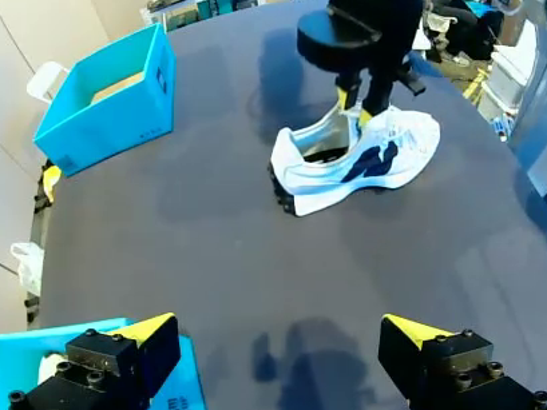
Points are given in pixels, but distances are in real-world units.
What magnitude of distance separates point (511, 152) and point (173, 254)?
25.51 inches

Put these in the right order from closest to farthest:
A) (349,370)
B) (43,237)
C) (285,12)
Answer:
(349,370) → (285,12) → (43,237)

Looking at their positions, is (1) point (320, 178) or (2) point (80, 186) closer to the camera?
(1) point (320, 178)

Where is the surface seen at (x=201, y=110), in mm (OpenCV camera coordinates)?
(-157, -206, 577)

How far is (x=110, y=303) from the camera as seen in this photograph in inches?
14.74

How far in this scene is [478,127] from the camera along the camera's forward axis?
0.450m

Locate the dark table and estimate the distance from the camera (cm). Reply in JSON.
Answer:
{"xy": [190, 259], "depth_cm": 39.6}

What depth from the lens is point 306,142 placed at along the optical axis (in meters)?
0.388

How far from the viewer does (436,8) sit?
55.97 inches

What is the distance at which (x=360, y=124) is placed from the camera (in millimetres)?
318

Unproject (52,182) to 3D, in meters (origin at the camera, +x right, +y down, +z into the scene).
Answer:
(-1.561, -0.172, 1.548)

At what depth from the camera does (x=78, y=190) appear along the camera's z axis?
52.1 cm

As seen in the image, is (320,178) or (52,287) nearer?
(320,178)

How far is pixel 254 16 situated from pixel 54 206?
0.874 m

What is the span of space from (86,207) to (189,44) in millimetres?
623

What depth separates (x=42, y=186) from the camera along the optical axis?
5.405ft

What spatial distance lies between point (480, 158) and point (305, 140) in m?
0.335

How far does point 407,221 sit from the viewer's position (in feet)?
1.236
